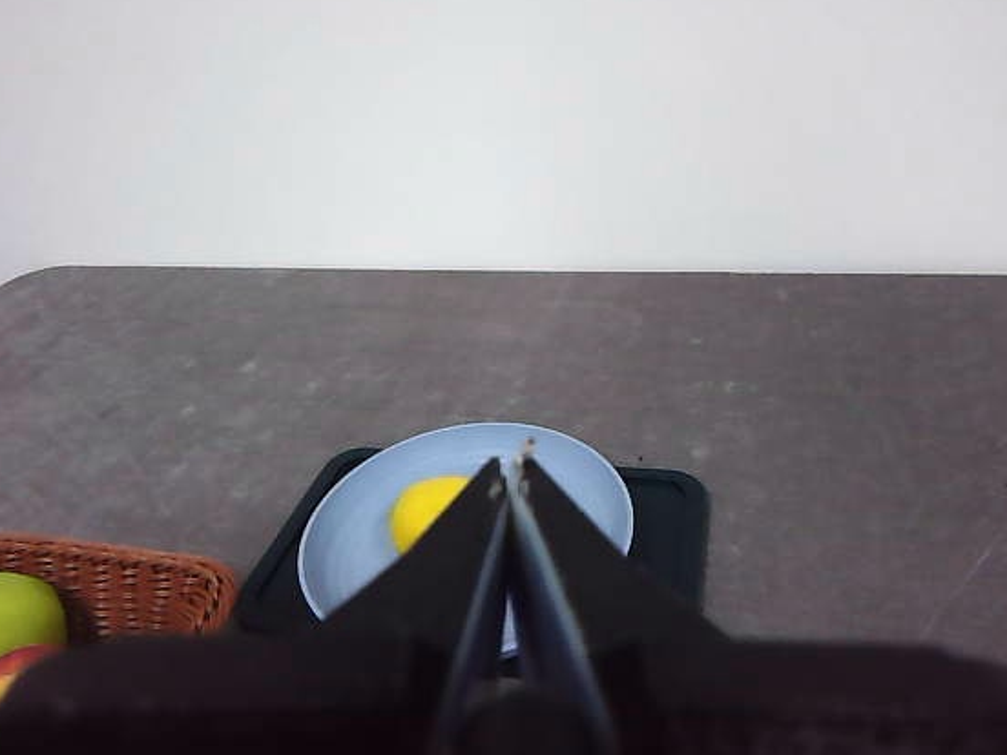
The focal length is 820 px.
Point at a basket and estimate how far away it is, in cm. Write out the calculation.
Location: (117, 588)
Edges: (68, 640), (80, 543)
Size in the image = √((80 - 68)² + (640 - 543)²) = 98 px
Physical size ≈ 5.4 cm
Depth = focal length · physical size / size in the image = 820 · 5.4 / 98 = 45.2 cm
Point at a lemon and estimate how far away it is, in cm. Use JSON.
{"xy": [420, 504], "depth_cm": 46.8}
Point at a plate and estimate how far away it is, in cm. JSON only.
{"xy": [347, 546], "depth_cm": 50.4}
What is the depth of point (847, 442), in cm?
56.1
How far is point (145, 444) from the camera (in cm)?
65.7
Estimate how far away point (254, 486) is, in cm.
59.6
